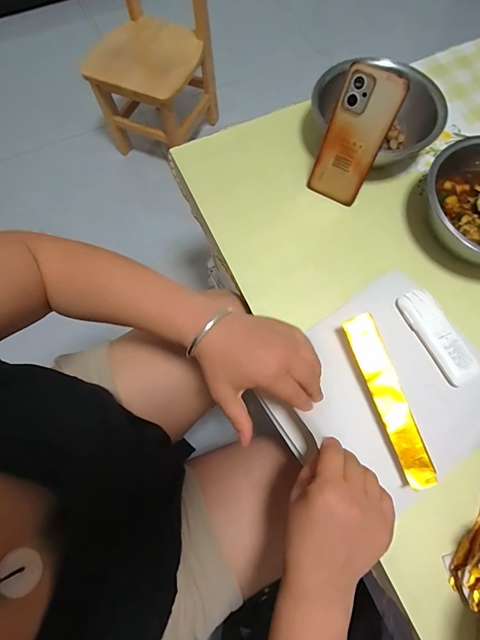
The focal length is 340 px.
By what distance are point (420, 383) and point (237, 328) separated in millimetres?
256

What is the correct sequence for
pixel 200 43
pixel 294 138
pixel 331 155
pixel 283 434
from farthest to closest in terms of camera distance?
pixel 200 43 > pixel 294 138 > pixel 331 155 > pixel 283 434

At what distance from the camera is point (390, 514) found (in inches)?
11.71

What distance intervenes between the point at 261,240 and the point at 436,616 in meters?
0.499

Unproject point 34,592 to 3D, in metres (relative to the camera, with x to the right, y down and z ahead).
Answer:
(-0.122, 0.163, 0.210)

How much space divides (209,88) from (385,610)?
1.427 metres

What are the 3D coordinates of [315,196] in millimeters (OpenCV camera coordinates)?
(118, -191, 521)

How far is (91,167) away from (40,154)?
0.538ft

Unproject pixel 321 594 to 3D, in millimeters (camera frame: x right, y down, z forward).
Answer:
(66, 219, 274)

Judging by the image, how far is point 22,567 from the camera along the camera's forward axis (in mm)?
204

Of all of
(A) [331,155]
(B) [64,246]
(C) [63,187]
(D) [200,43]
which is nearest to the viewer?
(B) [64,246]

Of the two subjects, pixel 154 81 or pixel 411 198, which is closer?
pixel 411 198

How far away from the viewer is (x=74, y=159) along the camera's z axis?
121.6cm

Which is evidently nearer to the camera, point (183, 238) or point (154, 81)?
point (154, 81)

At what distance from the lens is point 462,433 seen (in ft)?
1.310

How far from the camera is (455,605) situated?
1.114 ft

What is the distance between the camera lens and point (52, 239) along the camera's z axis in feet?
1.182

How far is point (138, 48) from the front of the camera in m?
0.987

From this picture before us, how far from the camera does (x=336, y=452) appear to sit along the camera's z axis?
31.6 centimetres

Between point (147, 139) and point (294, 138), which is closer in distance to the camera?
point (294, 138)

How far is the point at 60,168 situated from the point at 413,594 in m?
1.488

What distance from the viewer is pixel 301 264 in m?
0.529

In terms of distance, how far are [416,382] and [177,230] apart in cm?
126.3
